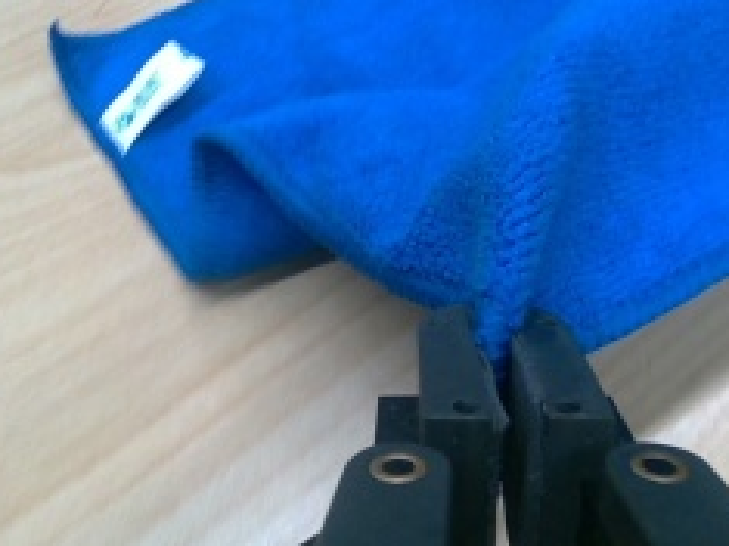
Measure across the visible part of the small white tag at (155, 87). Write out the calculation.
Physical size ≈ 3.4 cm
Opposite edges: (111, 134), (188, 53)
Apparent size = √((188 - 111)² + (134 - 53)²) = 112 px
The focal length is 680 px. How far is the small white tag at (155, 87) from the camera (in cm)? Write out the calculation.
Depth = focal length · physical size / apparent size = 680 · 3.4 / 112 = 20.6 cm
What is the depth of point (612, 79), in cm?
16.0
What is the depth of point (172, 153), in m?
0.197
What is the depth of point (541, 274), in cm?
13.6
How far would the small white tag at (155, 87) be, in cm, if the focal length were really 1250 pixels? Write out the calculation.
Depth = focal length · physical size / apparent size = 1250 · 3.4 / 112 = 37.9 cm
